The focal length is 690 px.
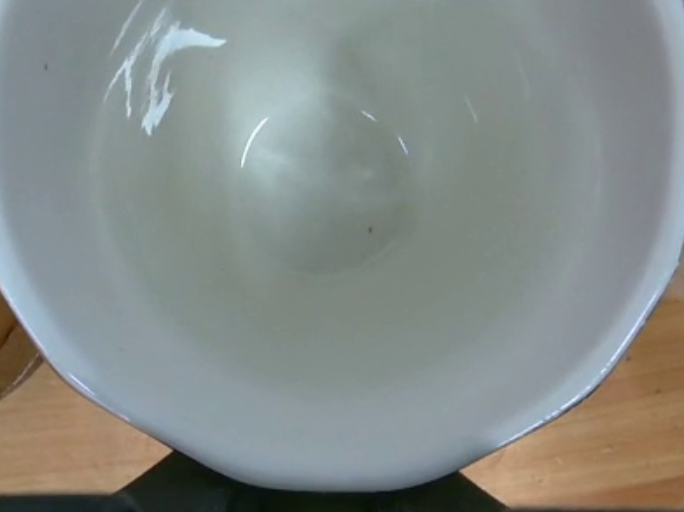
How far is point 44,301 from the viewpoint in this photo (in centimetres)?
8.1

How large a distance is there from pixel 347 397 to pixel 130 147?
0.162 ft

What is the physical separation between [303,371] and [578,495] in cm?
15.9

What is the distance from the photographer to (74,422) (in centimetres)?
20.2

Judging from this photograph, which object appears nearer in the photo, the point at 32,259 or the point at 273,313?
the point at 32,259

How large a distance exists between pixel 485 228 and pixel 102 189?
0.187ft

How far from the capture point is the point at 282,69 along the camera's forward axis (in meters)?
0.117

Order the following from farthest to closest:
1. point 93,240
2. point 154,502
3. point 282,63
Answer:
point 282,63
point 93,240
point 154,502

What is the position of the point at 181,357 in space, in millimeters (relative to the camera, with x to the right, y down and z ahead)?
(-22, 14, 91)

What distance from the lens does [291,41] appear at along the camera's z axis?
115 millimetres

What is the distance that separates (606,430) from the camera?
0.714ft

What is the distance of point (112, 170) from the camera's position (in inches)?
3.92

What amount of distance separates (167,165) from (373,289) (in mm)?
38

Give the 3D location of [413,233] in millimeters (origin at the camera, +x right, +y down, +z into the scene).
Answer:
(12, -4, 116)

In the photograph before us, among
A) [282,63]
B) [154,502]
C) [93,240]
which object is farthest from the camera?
[282,63]

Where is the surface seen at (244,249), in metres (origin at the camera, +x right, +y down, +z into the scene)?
(-0.017, -0.001, 0.116)

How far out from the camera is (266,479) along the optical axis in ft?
0.266

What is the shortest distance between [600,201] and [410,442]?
0.135 feet

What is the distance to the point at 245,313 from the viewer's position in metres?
0.105

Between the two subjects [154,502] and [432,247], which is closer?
[154,502]

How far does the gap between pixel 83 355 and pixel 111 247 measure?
20 mm

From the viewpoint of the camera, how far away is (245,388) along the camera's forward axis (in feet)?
0.297

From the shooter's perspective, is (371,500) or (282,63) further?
(282,63)
